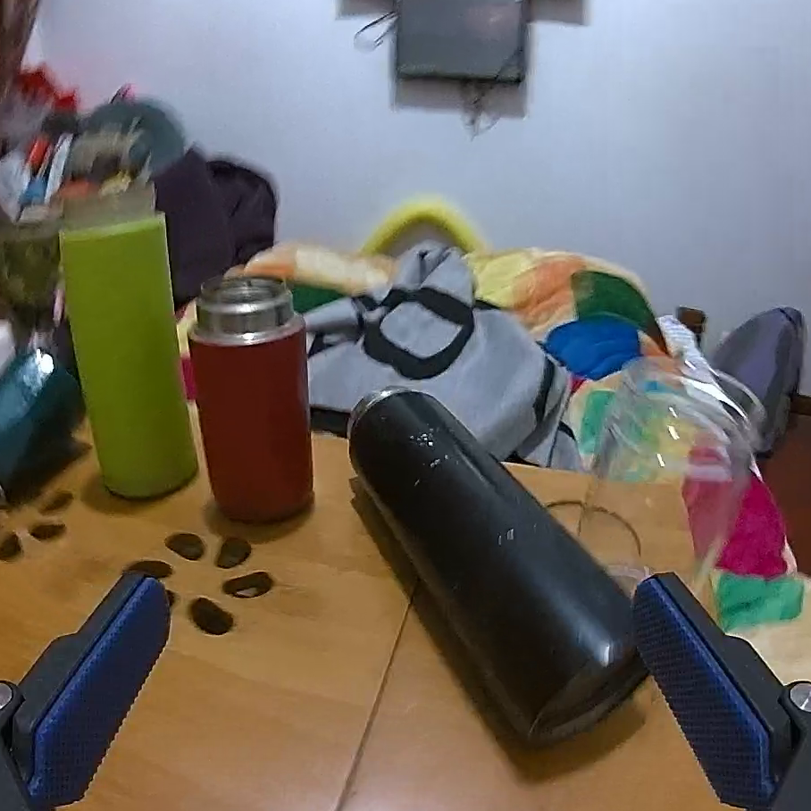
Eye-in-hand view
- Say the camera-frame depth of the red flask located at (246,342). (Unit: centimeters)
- 24.9 centimeters
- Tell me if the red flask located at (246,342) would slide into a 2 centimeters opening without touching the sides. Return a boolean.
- false
